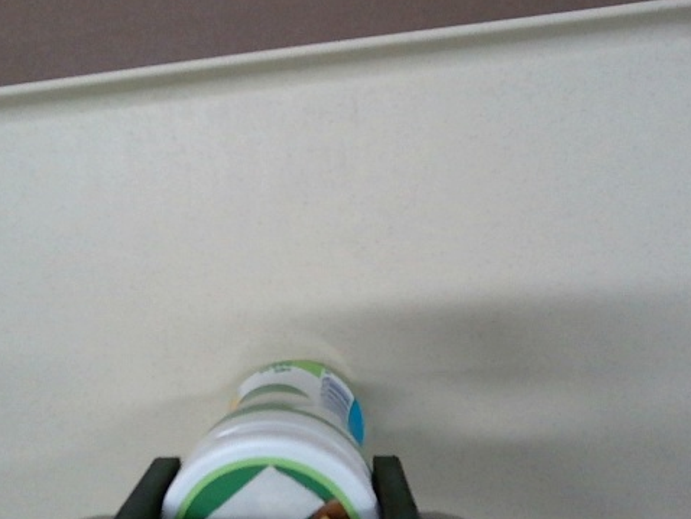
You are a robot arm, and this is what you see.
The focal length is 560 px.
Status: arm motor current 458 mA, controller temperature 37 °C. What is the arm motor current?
458 mA

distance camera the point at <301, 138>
About 20.8cm.

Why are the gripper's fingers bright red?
They aren't red; they're black.

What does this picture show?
A gripper with dark fingers is around a white container with green markings, over a pale, plain surface.

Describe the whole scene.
A pale, lightly speckled surface fills most of the view, with a brownish area beyond its raised edge at the top. At the bottom, a white container with green and blue on its label sits between two black gripper fingers. Soft shadows fall across the surface to the right of it.

